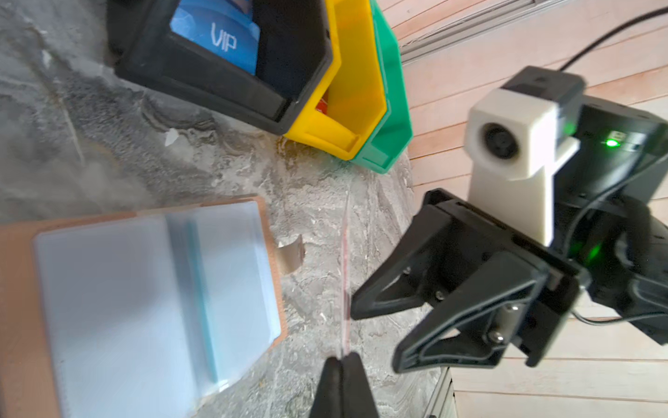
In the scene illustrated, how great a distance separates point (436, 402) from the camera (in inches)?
24.26

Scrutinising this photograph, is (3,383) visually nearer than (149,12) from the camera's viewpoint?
Yes

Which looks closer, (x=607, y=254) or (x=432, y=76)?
(x=607, y=254)

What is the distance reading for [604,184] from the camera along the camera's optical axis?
0.199 m

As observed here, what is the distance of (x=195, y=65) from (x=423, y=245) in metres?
0.155

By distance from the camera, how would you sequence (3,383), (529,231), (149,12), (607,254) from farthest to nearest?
(607,254)
(529,231)
(149,12)
(3,383)

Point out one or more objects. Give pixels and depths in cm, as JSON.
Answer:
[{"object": "tan card holder", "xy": [135, 316], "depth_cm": 15.0}, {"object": "blue VIP card", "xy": [217, 35], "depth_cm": 20.8}]

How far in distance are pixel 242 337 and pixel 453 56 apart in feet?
2.692

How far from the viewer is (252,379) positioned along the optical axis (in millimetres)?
221

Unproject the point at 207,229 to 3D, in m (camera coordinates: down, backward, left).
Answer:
(0.011, -0.187, 0.074)

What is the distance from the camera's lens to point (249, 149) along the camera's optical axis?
0.824 feet

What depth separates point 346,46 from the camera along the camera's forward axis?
34.7 centimetres

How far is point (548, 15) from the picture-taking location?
2.255ft

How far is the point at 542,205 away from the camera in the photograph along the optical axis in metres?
0.163

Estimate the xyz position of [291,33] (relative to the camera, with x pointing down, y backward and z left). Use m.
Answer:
(-0.125, -0.235, 0.032)

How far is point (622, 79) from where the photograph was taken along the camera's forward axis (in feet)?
2.072

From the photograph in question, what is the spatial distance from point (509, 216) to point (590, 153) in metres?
0.069

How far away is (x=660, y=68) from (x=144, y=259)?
919mm
